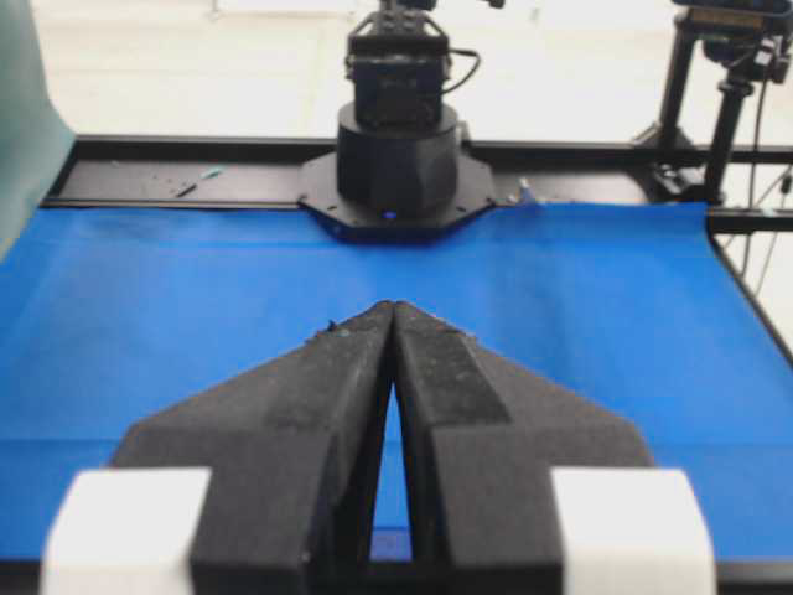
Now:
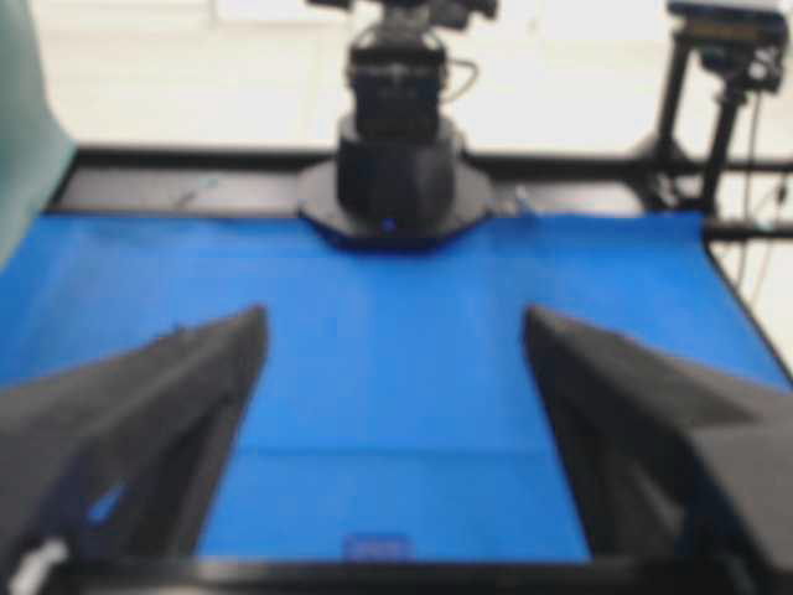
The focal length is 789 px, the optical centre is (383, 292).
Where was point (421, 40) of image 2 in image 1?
[423, 29]
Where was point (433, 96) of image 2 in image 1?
[434, 86]
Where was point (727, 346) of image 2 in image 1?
[731, 336]
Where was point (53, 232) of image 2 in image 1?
[53, 225]
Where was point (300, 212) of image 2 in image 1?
[301, 203]
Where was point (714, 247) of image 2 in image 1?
[718, 237]
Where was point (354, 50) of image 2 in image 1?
[355, 40]
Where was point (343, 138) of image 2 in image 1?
[344, 128]
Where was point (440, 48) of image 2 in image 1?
[442, 38]
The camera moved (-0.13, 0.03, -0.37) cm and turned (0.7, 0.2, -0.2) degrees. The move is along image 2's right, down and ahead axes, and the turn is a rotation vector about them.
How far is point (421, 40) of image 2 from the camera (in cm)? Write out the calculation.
Same point in image 1: (423, 29)
Lens distortion: small
Corrected for the turn = (423, 29) rotated by (-0.7, -0.2, 0.2) degrees = (421, 40)
Disparity in x = 421 - 421 = 0 px, too small to triangulate
Depth: about 74.7 cm
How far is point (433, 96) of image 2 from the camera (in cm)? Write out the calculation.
Same point in image 1: (434, 86)
Lens distortion: small
Corrected for the turn = (434, 86) rotated by (-0.7, -0.2, 0.2) degrees = (432, 96)
Disparity in x = 432 - 433 = -1 px, too small to triangulate
Depth: about 73.8 cm
